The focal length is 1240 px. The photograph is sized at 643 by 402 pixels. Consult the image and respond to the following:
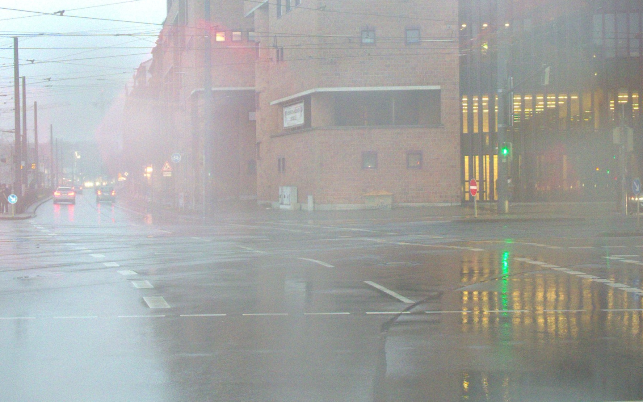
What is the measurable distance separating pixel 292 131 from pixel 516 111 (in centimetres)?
2152

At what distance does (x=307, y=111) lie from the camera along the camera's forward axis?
71915 mm

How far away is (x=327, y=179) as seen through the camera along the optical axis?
219ft

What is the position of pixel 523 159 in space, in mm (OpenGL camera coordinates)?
(9508, 1953, -58342)

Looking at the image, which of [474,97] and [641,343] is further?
[474,97]

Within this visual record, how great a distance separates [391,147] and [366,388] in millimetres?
57941

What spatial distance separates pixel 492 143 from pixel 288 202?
1555 cm

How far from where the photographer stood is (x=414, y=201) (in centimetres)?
6660

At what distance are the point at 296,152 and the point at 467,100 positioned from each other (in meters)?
12.7

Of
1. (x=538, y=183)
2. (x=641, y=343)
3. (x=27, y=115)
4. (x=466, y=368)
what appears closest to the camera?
(x=466, y=368)

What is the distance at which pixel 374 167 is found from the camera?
66.7 meters

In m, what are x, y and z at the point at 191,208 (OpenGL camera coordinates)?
(-8.31, -0.44, -79.39)

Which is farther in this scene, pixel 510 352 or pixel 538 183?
pixel 538 183

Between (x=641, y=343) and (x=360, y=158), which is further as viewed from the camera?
(x=360, y=158)

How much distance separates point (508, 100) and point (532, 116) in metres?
7.04

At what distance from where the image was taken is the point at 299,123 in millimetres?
73831

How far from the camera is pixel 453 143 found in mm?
66332

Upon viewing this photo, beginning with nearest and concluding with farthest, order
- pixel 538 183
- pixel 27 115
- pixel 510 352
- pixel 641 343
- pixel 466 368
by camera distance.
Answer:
1. pixel 466 368
2. pixel 510 352
3. pixel 641 343
4. pixel 27 115
5. pixel 538 183

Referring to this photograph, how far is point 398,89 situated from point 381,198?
6045 mm

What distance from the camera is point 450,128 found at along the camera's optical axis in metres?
66.3

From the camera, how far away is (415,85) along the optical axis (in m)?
66.4

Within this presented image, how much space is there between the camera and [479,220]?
41757 mm

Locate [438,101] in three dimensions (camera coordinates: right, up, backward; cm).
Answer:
(647, 547, -6843)
